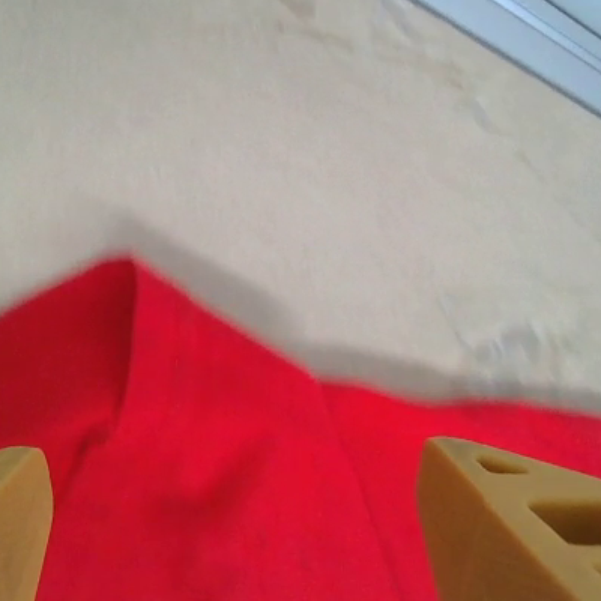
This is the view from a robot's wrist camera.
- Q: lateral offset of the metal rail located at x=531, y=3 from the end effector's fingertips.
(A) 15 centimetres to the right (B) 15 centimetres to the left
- A
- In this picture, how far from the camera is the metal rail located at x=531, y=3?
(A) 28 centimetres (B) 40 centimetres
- A
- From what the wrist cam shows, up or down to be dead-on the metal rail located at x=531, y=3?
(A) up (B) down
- A
